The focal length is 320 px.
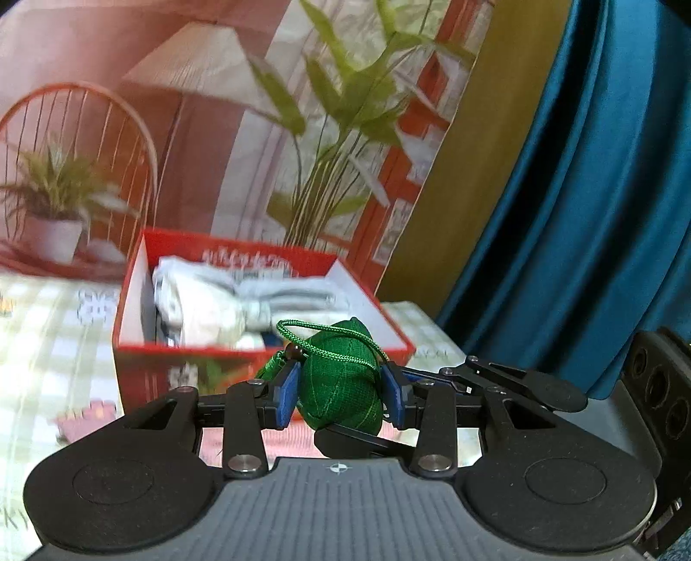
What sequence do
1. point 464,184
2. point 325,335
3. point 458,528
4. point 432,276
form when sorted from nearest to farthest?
point 458,528 → point 325,335 → point 464,184 → point 432,276

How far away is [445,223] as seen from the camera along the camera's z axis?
2.569ft

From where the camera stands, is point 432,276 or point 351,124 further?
point 432,276

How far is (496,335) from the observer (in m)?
0.708

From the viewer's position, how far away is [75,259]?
18.45 inches

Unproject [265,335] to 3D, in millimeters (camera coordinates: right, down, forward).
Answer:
(-89, 61, 385)

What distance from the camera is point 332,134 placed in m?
0.557

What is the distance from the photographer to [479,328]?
0.836 m

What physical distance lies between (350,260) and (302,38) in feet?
1.577

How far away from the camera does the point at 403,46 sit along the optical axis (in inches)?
19.05

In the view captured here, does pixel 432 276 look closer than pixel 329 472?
No

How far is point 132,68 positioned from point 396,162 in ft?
1.824

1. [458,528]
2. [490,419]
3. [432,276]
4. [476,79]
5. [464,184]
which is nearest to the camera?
[458,528]

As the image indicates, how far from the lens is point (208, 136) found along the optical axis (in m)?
0.491

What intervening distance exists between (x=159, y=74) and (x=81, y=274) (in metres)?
0.404

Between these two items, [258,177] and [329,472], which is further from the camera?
[258,177]

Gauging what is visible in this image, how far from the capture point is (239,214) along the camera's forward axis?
1.939 ft

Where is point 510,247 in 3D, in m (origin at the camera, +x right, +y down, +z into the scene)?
(0.466, -0.103, 0.770)

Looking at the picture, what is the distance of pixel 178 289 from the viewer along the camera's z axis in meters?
0.317

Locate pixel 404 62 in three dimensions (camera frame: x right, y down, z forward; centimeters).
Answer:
(13.1, -43.9, 50.5)

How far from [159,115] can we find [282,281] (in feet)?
1.230

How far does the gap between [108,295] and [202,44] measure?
45.2 centimetres

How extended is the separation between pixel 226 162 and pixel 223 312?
12.98 inches
